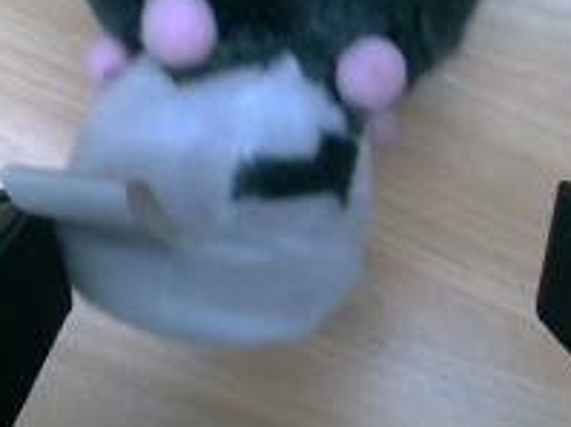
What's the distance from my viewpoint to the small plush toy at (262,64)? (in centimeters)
9.2cm
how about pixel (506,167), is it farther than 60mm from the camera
Yes
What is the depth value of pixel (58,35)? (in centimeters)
12.9cm
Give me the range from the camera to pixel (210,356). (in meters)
0.142m
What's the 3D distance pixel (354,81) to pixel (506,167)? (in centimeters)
5.7cm
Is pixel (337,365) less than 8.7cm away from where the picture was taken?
No
